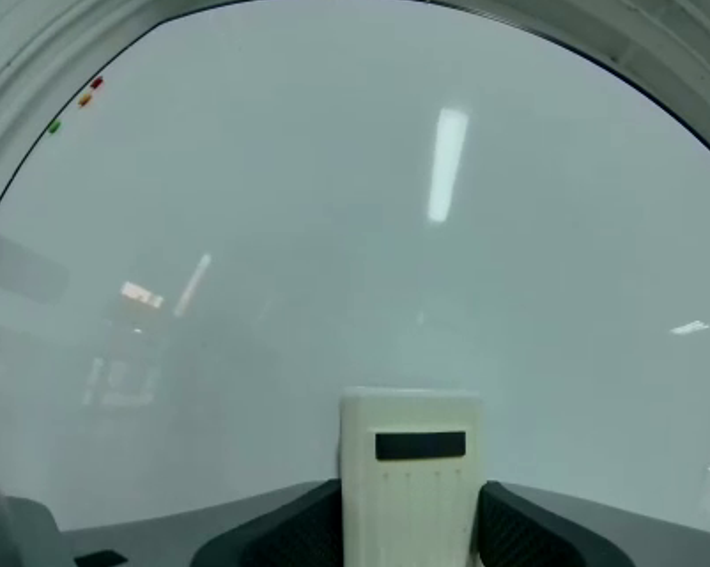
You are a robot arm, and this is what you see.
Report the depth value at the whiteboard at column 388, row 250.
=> 14.6 cm
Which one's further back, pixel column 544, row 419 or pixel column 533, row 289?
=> Pixel column 533, row 289
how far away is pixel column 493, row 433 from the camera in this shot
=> 9.9 cm
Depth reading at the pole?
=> No pole in view, so I can't say.
